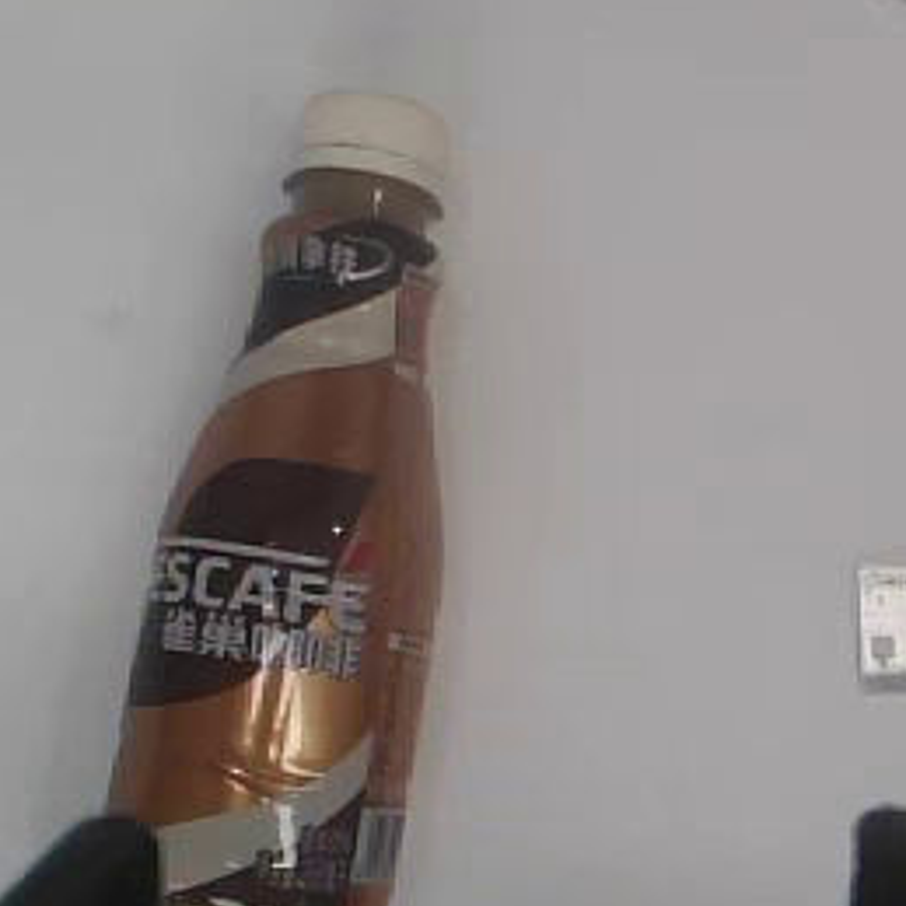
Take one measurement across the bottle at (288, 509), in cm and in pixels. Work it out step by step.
Physical size ≈ 5.1 cm
Edge pixels: (175, 491), (437, 534)
Apparent size = √((437 - 175)² + (534 - 491)²) = 266 px
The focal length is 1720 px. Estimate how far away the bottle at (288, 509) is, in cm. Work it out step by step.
Depth = focal length · physical size / apparent size = 1720 · 5.1 / 266 = 33.0 cm
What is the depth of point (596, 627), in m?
0.38
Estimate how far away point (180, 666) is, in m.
0.32
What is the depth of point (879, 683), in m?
0.39
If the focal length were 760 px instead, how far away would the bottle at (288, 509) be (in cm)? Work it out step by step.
Depth = focal length · physical size / apparent size = 760 · 5.1 / 266 = 14.6 cm
